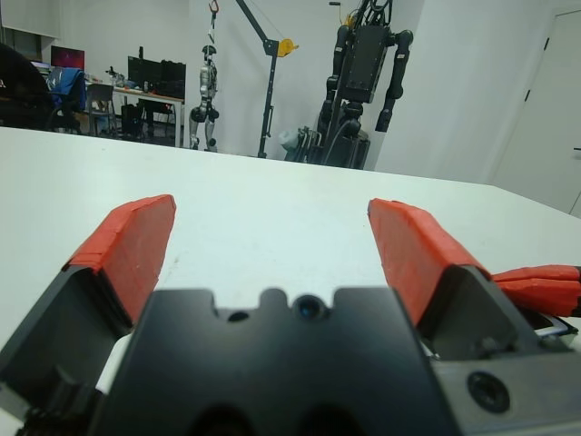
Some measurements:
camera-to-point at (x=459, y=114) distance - 2.60 m
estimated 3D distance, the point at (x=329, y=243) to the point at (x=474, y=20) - 3.16 m
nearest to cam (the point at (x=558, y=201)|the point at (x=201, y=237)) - The point at (x=201, y=237)
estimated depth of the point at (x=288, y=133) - 3.11 m
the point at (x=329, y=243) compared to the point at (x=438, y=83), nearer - The point at (x=329, y=243)
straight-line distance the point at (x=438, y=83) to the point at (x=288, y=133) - 1.51 m
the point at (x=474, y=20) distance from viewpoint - 2.28 m
